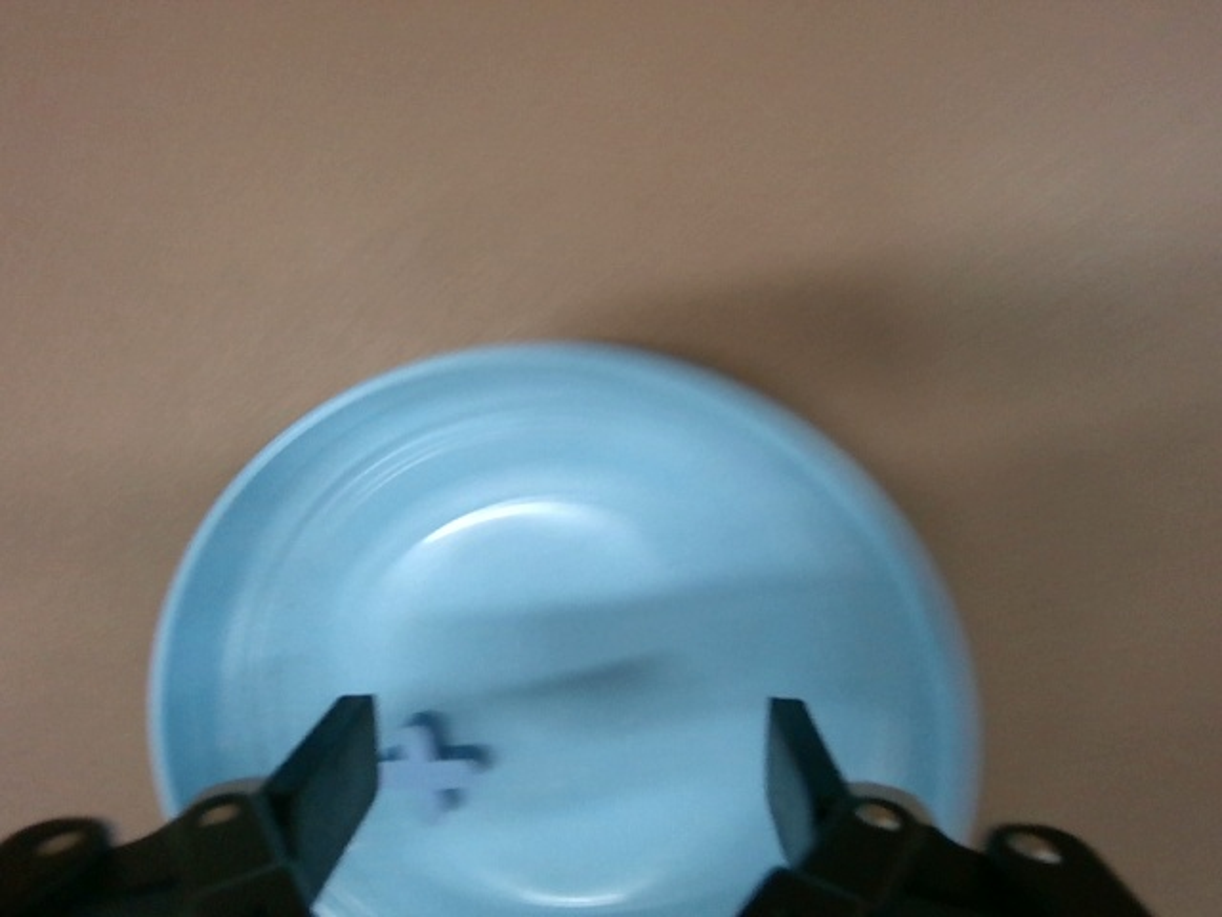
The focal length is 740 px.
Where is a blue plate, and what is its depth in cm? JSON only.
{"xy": [575, 537], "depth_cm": 19.2}
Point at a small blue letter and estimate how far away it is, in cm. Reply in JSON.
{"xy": [436, 763], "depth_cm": 19.6}
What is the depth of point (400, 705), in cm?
20.2
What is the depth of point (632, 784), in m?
0.201
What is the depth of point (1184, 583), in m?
0.188
